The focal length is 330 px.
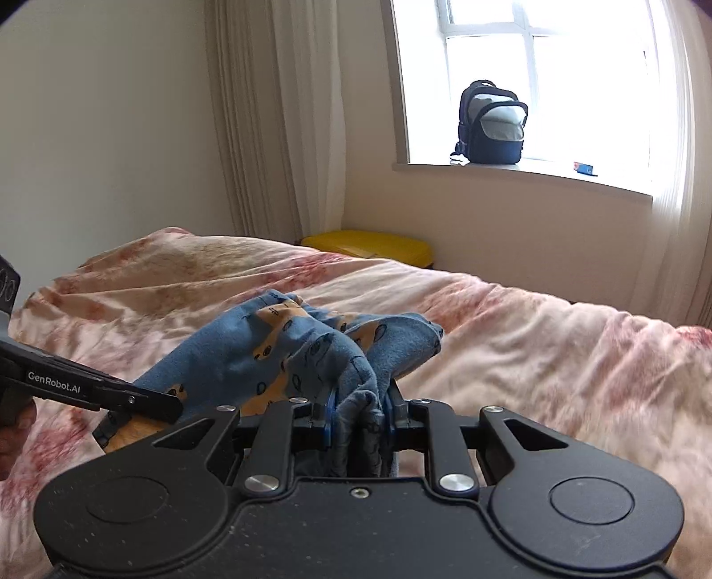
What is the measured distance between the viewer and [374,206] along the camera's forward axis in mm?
1769

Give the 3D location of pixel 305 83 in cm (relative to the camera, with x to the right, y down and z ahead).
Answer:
(-29.8, -121.0, 147.2)

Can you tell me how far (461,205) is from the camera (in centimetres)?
150.9

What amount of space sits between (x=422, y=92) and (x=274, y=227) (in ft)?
4.152

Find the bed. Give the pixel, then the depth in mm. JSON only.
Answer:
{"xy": [534, 351], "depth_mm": 329}

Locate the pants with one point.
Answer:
[285, 351]

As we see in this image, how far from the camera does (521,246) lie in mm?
1422

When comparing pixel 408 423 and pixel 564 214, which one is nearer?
pixel 408 423

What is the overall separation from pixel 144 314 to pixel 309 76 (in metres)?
1.533

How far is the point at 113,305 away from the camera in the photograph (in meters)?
0.561

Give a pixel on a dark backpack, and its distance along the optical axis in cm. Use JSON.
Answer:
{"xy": [491, 122], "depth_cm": 129.0}

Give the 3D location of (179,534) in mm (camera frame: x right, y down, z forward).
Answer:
(-30, 37, 40)

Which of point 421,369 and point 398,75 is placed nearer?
point 421,369

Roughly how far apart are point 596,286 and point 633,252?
9.83 inches

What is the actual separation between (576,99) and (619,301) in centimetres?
118.4

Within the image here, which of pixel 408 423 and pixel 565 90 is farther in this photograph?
pixel 565 90

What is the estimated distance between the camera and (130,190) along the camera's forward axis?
5.379 ft

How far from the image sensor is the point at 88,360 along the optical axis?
41.8 cm

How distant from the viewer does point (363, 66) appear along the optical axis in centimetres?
137.7

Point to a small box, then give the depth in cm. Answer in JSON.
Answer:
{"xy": [583, 168], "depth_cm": 126.8}

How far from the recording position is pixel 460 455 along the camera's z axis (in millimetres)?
66

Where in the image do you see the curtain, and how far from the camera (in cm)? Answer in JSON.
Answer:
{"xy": [276, 120], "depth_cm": 173.4}
